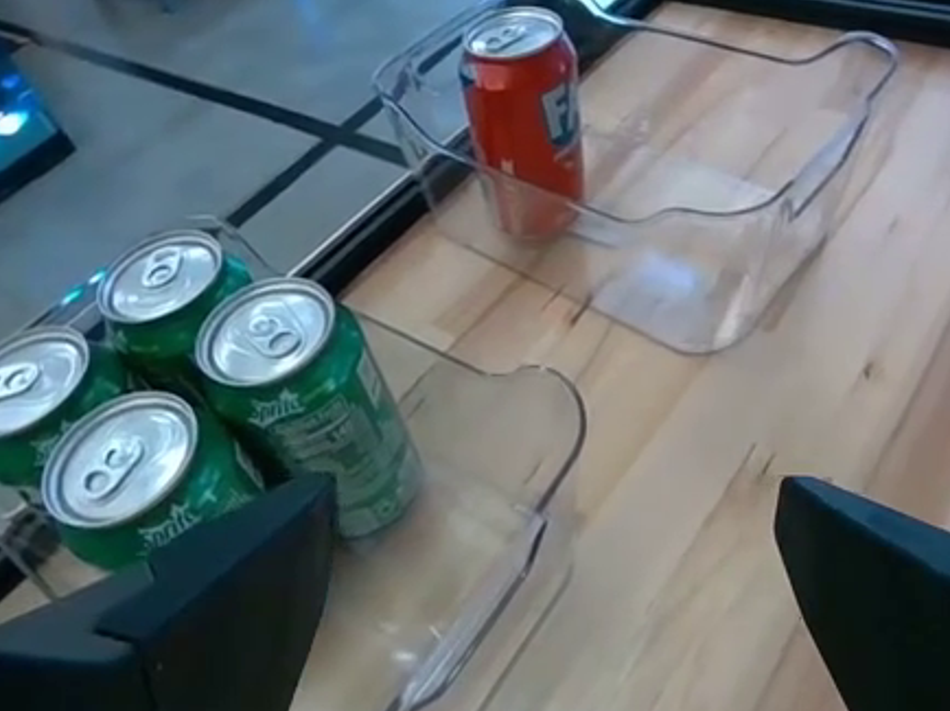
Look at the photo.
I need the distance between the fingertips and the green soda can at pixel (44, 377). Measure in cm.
24.4 cm

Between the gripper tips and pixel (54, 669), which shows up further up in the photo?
the gripper tips

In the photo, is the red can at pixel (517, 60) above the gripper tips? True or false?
true

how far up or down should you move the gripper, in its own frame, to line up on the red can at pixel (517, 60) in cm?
up by 8.9 cm

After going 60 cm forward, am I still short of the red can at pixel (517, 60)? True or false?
false

